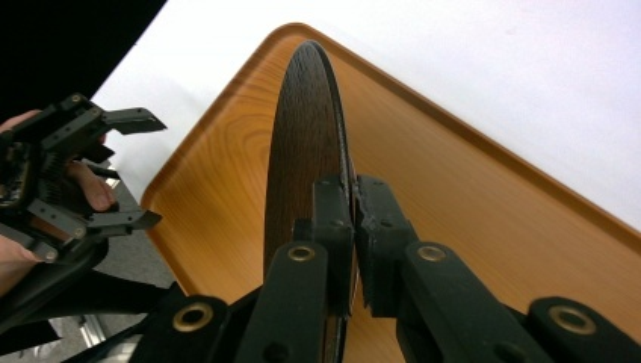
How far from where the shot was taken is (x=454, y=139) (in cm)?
25.4

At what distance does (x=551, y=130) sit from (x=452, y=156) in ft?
0.224

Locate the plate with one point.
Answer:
(303,142)

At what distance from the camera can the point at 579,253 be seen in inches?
8.22

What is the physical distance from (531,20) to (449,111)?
0.094 meters

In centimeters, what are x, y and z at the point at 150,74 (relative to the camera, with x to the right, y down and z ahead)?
(-21.4, -13.4, 41.2)

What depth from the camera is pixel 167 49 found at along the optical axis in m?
0.411

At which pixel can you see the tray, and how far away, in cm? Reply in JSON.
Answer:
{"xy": [467, 188], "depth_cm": 24.3}

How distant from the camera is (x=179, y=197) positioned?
13.67 inches

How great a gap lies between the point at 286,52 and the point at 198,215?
189mm

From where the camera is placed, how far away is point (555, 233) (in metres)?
0.216

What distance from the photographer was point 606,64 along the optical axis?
0.230 meters

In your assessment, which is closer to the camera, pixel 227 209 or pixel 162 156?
pixel 227 209

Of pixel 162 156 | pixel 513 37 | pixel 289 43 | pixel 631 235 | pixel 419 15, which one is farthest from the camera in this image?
pixel 162 156

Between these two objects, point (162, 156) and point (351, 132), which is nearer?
point (351, 132)

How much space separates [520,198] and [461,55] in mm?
126

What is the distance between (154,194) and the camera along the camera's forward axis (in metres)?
0.360

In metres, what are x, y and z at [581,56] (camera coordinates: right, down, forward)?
(0.190, -0.090, 0.237)

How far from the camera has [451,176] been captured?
0.817 feet
